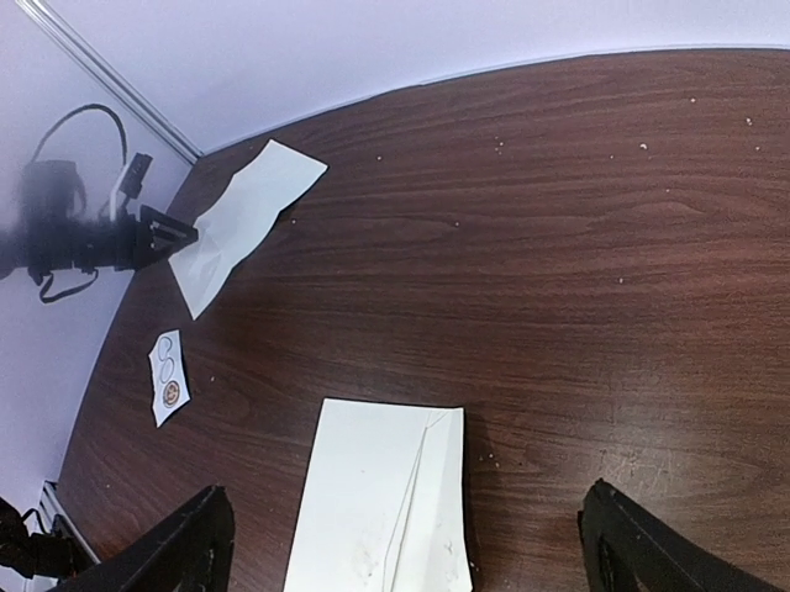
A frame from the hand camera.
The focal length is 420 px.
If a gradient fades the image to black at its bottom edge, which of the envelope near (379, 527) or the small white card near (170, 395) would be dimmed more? the envelope
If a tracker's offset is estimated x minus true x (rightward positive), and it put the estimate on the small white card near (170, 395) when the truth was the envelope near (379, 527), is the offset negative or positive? negative
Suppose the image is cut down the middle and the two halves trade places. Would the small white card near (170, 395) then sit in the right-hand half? yes
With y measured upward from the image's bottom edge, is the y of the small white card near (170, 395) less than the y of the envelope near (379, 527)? no
